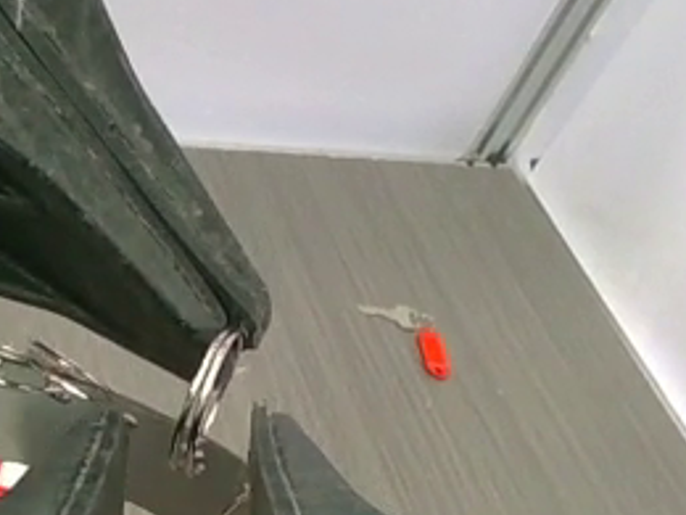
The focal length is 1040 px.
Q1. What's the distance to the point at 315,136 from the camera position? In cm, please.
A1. 102

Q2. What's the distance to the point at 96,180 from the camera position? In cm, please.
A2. 13

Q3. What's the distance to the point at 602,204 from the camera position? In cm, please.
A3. 100

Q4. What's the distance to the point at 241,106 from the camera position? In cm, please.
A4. 96

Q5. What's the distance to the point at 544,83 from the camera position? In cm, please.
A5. 105

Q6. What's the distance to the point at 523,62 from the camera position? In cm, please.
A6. 105

